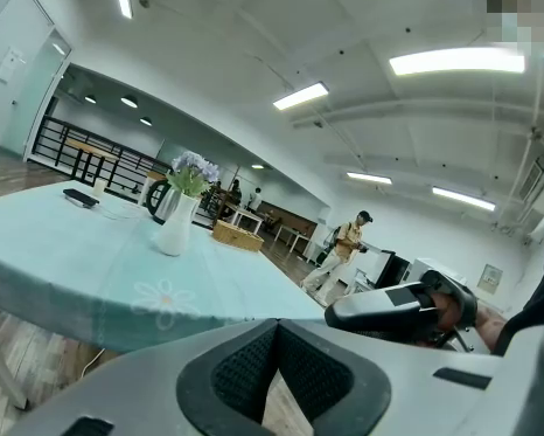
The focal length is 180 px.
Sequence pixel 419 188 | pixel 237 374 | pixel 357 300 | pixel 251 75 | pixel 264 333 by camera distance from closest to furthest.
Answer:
pixel 237 374
pixel 264 333
pixel 357 300
pixel 251 75
pixel 419 188

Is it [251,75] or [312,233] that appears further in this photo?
[312,233]

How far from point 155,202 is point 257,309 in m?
0.704

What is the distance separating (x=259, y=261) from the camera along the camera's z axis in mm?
939

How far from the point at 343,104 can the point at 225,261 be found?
12.269 ft

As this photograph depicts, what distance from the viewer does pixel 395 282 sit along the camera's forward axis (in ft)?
5.745

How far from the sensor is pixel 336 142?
4.264 metres

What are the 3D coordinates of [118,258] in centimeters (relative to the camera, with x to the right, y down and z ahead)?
(-38.1, 9.3, 34.9)

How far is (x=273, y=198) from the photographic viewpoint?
6.159 metres

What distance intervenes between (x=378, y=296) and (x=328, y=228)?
19.123 feet

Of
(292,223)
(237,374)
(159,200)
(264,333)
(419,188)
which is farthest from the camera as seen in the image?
(292,223)

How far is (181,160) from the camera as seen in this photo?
511 mm

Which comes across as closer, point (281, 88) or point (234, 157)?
point (281, 88)

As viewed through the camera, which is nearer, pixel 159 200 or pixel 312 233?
pixel 159 200

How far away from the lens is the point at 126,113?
3452 millimetres

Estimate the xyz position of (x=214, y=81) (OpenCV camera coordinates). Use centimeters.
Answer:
(-124.3, -299.9, 328.8)

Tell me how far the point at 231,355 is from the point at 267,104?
4.806 metres

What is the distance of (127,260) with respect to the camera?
36.8 cm

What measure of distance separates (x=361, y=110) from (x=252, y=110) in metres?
2.461

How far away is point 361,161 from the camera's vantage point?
415.1 centimetres

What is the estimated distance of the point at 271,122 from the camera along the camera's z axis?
4.323m

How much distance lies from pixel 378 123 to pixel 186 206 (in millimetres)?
3784

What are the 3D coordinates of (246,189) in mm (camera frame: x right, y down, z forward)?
(-795, -899, 5583)
